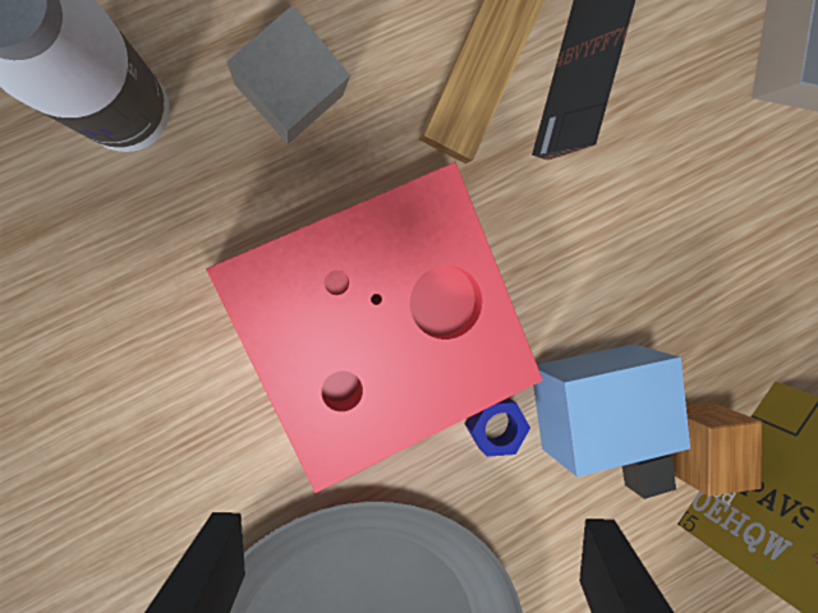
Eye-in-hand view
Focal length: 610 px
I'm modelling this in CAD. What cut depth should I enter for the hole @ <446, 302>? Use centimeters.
1.4
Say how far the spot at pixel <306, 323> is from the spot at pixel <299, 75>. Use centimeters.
12.3
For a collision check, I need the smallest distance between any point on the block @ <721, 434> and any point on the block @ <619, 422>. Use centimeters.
1.4
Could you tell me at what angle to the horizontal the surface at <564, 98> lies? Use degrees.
79
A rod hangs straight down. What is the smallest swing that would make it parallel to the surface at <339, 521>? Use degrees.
62
